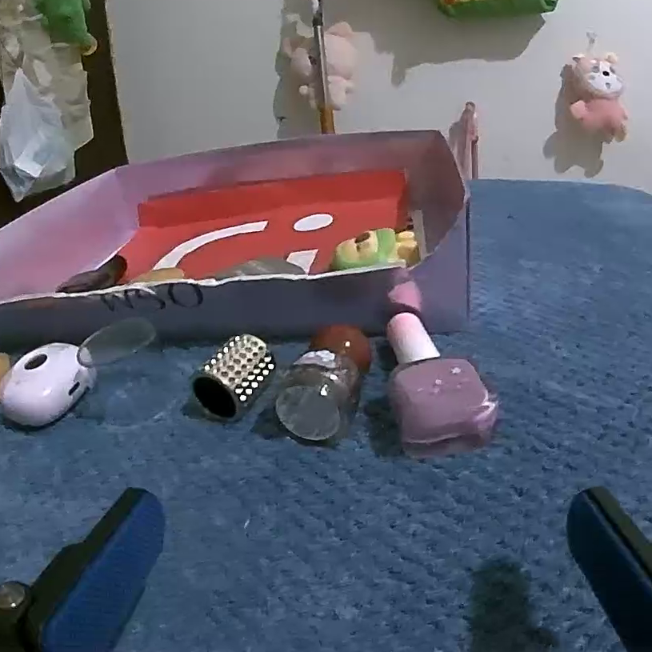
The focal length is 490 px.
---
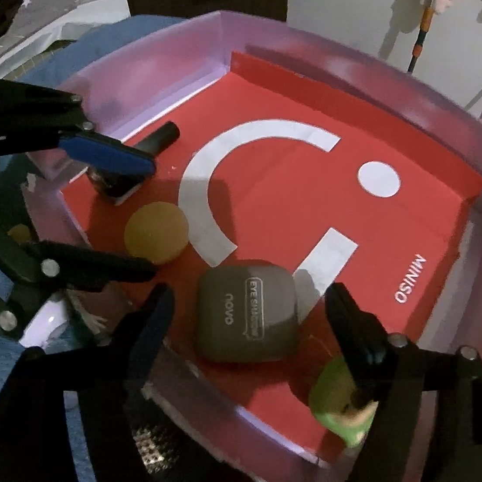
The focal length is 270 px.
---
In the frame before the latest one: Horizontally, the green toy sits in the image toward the left.
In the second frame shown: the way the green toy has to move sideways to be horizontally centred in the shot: left.
